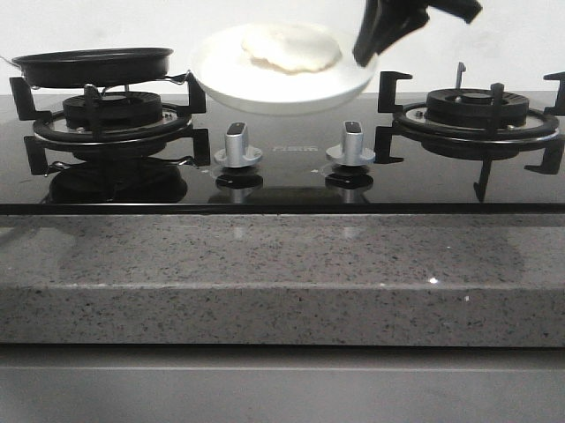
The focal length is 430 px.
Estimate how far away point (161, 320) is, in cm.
24.0
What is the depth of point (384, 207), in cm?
30.9
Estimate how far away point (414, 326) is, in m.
0.24
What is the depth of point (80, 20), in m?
0.75
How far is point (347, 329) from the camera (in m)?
0.24
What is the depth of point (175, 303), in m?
0.24
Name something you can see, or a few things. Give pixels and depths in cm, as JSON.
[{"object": "black frying pan", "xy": [115, 67], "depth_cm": 42.9}]
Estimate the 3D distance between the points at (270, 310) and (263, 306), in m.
0.005
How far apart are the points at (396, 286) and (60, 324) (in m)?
0.19
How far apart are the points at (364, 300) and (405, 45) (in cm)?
64.1
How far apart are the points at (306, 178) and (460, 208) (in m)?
0.55
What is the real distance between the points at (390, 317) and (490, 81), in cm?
67.5
